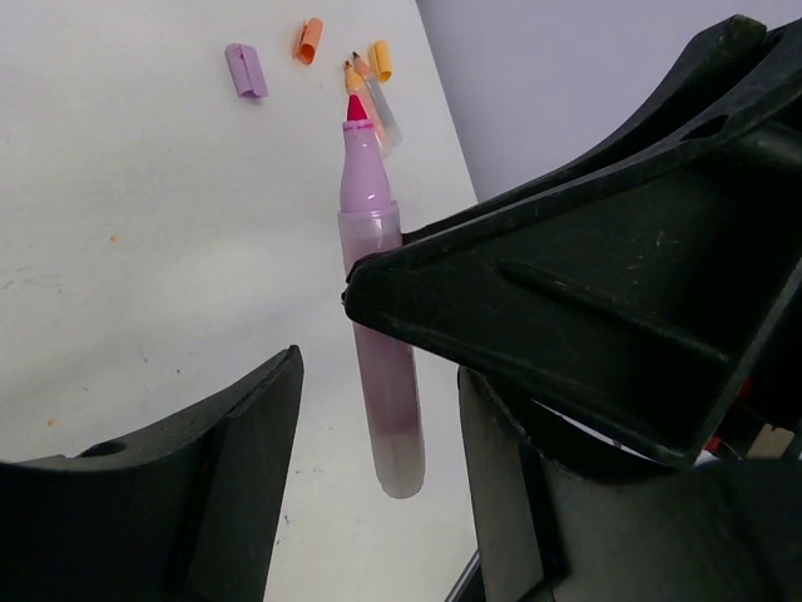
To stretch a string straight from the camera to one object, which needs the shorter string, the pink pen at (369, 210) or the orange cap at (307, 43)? the pink pen
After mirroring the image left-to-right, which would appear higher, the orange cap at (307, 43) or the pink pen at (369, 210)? the orange cap
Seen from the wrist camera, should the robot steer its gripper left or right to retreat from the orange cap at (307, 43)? right
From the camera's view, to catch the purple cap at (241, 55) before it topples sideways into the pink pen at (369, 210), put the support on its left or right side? right
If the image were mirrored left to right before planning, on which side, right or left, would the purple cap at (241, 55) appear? right
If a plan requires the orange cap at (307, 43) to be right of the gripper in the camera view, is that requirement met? no
